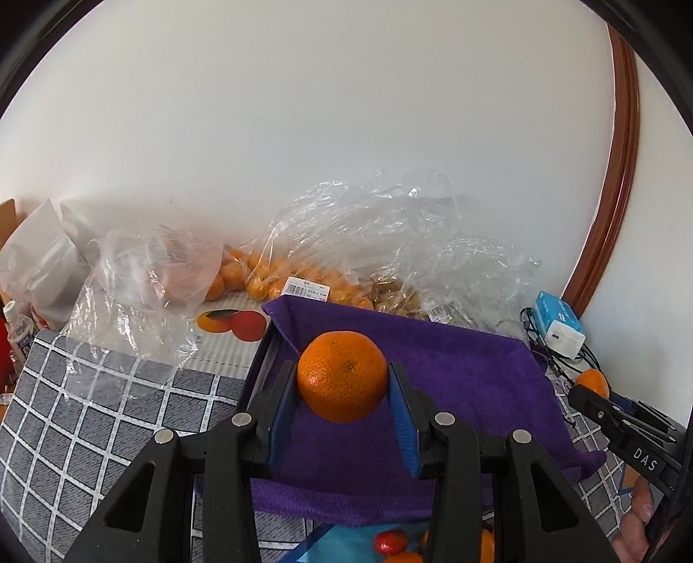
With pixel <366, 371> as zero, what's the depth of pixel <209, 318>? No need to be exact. approximately 18 centimeters
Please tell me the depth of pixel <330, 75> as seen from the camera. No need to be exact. approximately 27 centimeters
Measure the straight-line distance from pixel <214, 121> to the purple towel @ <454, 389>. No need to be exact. approximately 48 centimeters
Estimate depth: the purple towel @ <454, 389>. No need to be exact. approximately 26 centimeters
